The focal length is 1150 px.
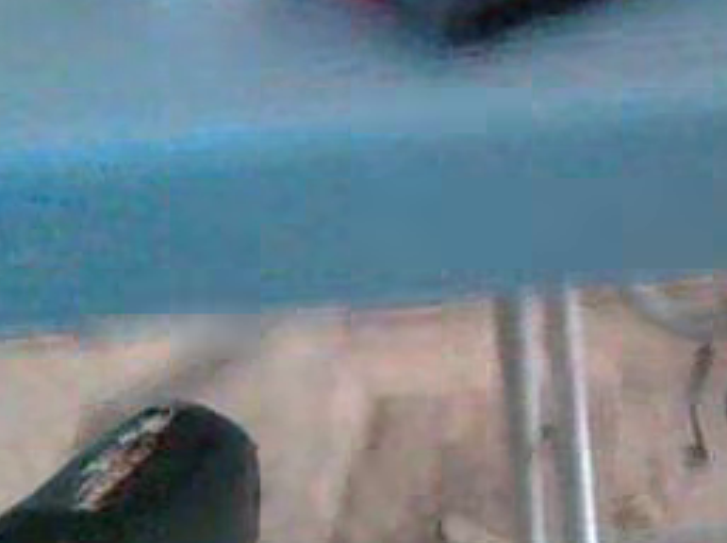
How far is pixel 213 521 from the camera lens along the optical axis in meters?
0.09

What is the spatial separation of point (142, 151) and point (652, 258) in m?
0.10

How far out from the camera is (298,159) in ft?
0.73

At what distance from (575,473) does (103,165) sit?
54.5cm

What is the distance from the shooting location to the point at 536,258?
0.771ft

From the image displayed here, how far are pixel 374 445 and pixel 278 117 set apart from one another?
3.493 feet

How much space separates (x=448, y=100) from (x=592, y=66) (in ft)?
0.11

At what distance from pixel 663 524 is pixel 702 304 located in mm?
439

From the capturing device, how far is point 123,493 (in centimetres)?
8.0

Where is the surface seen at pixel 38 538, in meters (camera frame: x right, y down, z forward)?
(-0.020, 0.017, 0.074)

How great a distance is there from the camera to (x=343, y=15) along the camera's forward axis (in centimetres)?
26.3

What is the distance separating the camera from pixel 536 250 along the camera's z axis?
23.3 cm

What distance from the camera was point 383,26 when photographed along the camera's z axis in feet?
0.82

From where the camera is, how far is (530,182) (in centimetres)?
22.2

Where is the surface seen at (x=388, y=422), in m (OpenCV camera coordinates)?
(0.031, 0.172, 1.294)

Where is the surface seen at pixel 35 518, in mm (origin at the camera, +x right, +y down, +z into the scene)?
(-21, 16, 76)

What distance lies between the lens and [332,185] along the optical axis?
0.23m
